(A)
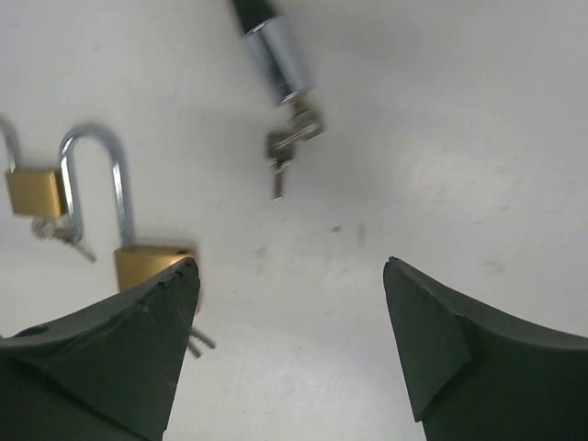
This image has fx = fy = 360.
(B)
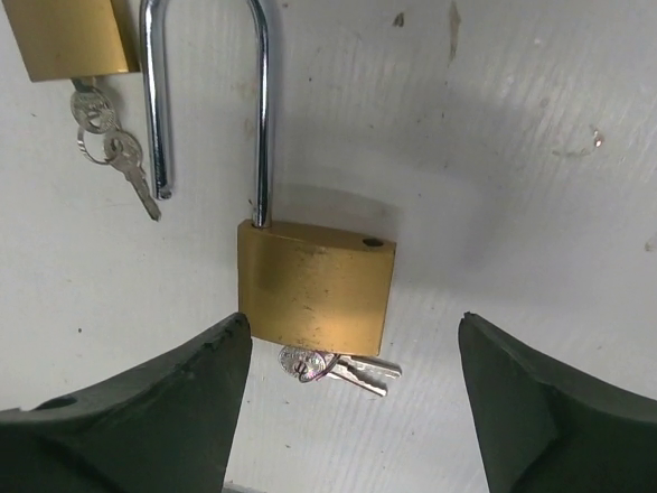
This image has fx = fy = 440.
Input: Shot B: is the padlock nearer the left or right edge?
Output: left
